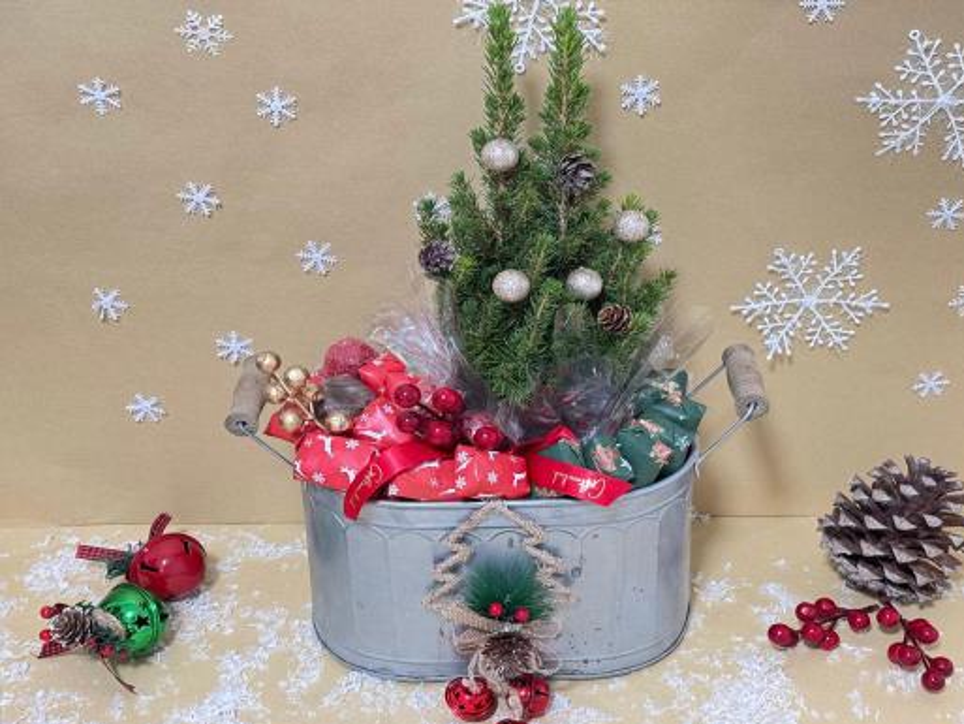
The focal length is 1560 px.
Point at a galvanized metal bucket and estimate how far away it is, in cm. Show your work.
Pixel: (581, 535)
Edges: (314, 587), (686, 546)
Apparent size = √((686 - 314)² + (587 - 546)²) = 374 px
True size ≈ 25.5 cm
Distance from the camera = focal length × true size / apparent size = 1560 × 25.5 / 374 = 106.4 cm
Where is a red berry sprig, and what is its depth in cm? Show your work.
Pixel: (861, 621)
Edges: (769, 627), (953, 664)
Apparent size = √((953 - 769)² + (664 - 627)²) = 188 px
True size ≈ 13.3 cm
Distance from the camera = focal length × true size / apparent size = 1560 × 13.3 / 188 = 110.4 cm
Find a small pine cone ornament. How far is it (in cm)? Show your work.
Pixel: (899, 531)
Edges: (839, 572), (963, 484)
Apparent size = √((963 - 839)² + (572 - 484)²) = 152 px
True size ≈ 11.3 cm
Distance from the camera = focal length × true size / apparent size = 1560 × 11.3 / 152 = 116.0 cm
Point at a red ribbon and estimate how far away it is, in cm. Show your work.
Pixel: (384, 472)
Edges: (344, 503), (425, 444)
Apparent size = √((425 - 344)² + (503 - 444)²) = 100 px
True size ≈ 6.5 cm
Distance from the camera = focal length × true size / apparent size = 1560 × 6.5 / 100 = 101.4 cm
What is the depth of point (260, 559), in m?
1.23
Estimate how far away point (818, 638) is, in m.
1.11
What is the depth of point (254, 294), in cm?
118.9
